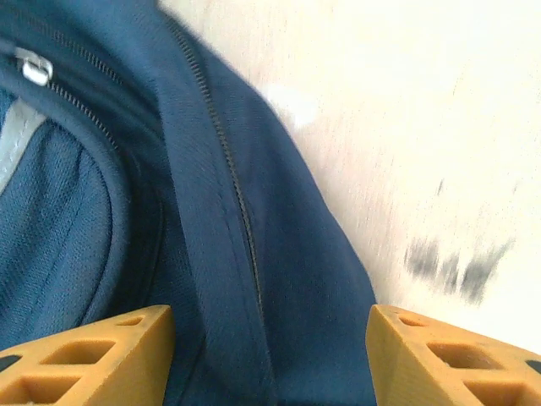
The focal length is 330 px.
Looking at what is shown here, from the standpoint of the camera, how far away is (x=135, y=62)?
0.332 ft

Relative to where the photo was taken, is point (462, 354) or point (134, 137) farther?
point (134, 137)

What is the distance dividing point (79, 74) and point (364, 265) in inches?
4.75

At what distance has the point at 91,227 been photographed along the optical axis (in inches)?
3.70

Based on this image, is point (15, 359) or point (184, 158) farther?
point (184, 158)

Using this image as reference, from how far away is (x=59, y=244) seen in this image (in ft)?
0.306

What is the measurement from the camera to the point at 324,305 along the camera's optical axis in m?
0.119

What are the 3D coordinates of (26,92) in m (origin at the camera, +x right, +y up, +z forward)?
(-0.068, 0.030, 0.093)

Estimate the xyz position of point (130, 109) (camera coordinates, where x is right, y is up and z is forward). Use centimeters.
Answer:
(-4.5, 3.0, 10.9)

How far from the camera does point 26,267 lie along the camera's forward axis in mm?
91

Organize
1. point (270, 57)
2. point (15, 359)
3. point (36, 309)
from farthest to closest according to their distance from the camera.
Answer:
point (270, 57) → point (36, 309) → point (15, 359)

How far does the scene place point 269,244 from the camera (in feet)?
0.386

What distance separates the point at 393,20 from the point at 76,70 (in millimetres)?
120

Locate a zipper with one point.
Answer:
(232,167)

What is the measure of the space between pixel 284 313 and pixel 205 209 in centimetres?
5.1

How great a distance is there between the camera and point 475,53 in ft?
0.407

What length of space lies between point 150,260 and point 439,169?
10.9 centimetres

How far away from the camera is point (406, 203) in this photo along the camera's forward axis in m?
0.128
